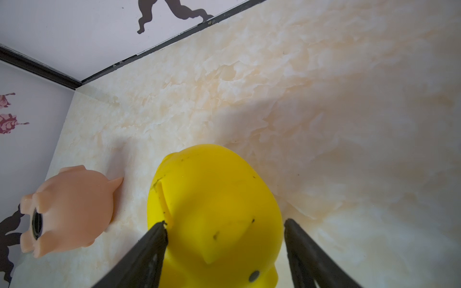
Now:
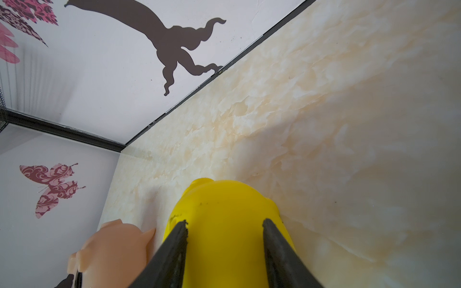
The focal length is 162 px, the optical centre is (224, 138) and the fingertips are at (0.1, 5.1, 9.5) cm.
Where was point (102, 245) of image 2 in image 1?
[64, 189]
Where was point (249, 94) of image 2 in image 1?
[239, 59]
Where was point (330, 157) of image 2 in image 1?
[303, 138]
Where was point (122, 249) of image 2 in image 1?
[87, 195]
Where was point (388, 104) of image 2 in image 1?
[360, 102]
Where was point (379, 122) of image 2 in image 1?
[349, 116]
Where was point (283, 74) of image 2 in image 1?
[278, 47]
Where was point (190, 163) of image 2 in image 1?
[166, 119]
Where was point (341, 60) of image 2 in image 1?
[334, 49]
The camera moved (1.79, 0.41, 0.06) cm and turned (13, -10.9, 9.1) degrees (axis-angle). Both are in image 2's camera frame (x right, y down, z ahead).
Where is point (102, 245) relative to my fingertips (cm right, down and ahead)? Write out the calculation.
In image 1: (64, 189)
Lens distortion: small
Without the rotation = (64, 189) rotated by (-13, 10.9, -9.1) degrees = (114, 244)
Parallax in x = 114 - 102 = 12 px
Pixels from centre = 114 - 224 = -110 px
Depth = (focal length * move right - pixels from centre * move ahead) / parallax = (162 * 1.79 - (-110) * 0.06) / 12 = (289.98 - (-6.6)) / 12 = 296.58 / 12 = 24.7 cm
Right of the camera ~ -18.6 cm
Down from the camera ~ 15.2 cm
Offset = (right, down, depth) - fingertips = (-18.6, 15.2, 24.7) - (0.1, 5.1, 9.5) = (-18.7, 10.1, 15.2) cm
Between the fingers? no
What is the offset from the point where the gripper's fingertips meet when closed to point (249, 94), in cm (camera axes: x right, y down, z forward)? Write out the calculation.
In image 1: (239, 59)
Lens distortion: small, but non-square pixels can throw off triangulation
Depth by eye ~ 25.2 cm
Right of the camera ~ 3.8 cm
Down from the camera ~ -6.4 cm
Offset = (right, down, depth) - fingertips = (3.8, -6.4, 25.2) - (0.1, 5.1, 9.5) = (3.7, -11.5, 15.7) cm
Between the fingers? no
